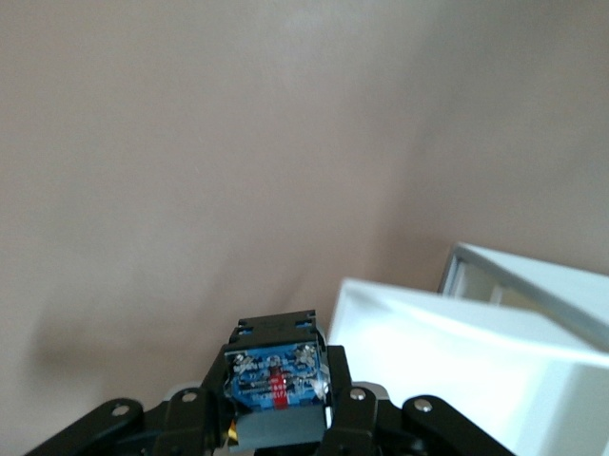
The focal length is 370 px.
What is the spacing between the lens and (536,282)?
0.261 meters

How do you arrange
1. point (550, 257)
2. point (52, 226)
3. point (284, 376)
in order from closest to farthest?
1. point (284, 376)
2. point (52, 226)
3. point (550, 257)

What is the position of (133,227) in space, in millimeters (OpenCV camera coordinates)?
(-173, -2, 368)

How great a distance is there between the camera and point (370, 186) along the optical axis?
1.207 feet

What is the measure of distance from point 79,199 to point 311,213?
23.0 centimetres

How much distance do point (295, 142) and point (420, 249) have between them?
0.554 feet

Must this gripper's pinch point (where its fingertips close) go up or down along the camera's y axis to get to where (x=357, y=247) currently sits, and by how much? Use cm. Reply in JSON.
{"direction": "up", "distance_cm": 4.1}

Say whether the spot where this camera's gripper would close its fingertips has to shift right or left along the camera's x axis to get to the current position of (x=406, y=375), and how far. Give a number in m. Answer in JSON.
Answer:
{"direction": "right", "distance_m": 0.080}

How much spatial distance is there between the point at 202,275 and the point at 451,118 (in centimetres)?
29.4

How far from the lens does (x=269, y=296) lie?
0.388 metres

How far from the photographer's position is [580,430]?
0.265 meters

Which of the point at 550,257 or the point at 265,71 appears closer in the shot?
the point at 265,71

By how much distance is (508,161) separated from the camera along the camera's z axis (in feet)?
1.200

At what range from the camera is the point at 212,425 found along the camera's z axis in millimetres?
119

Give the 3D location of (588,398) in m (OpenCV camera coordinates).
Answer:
(0.200, 0.121, 0.260)

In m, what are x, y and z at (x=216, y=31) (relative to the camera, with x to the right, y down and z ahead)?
(-0.082, -0.180, 0.332)

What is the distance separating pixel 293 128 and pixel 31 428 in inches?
17.25

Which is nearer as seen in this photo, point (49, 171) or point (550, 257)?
point (49, 171)

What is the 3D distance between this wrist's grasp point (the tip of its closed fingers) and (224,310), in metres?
0.238

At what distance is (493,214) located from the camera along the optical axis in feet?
1.238

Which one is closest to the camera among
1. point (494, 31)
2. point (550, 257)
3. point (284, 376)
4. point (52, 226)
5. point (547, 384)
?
point (284, 376)

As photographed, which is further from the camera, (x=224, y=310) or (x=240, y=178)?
(x=224, y=310)

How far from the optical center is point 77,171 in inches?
13.93

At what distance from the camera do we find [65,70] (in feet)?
1.099

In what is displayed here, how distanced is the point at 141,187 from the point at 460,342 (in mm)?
312

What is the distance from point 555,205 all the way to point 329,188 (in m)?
0.235

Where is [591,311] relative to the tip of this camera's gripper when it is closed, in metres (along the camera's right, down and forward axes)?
(0.175, -0.012, 0.047)
